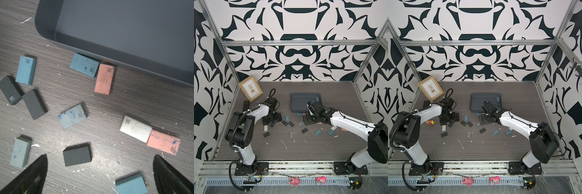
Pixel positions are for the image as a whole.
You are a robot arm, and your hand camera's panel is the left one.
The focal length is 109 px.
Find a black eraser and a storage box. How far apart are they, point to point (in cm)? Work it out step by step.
Black eraser: pixel (77, 157), depth ≈ 17.8 cm
Storage box: pixel (46, 22), depth ≈ 16.8 cm
Difference in the image plane ≈ 20.5 cm
Depth difference = 17.8 − 16.8 = 1.0 cm
Distance = √(difference in the image plane² + depth difference²) = √(20.5² + 1.0²) = 20.5 cm
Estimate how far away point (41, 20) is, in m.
0.160
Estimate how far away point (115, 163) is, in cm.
18.1
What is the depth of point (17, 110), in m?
0.203
